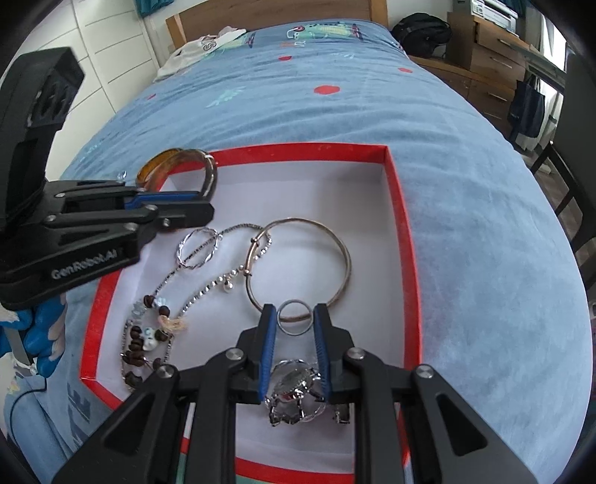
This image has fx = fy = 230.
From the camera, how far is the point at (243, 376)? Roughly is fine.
It's roughly 7 cm from the lens.
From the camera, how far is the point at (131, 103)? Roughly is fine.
It's roughly 70 cm from the lens.
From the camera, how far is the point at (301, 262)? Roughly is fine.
It's roughly 15 cm from the lens.
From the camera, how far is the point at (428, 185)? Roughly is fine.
It's roughly 16 cm from the lens.
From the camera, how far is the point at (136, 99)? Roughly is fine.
It's roughly 73 cm from the lens.
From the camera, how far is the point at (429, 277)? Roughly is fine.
It's roughly 12 cm from the lens.
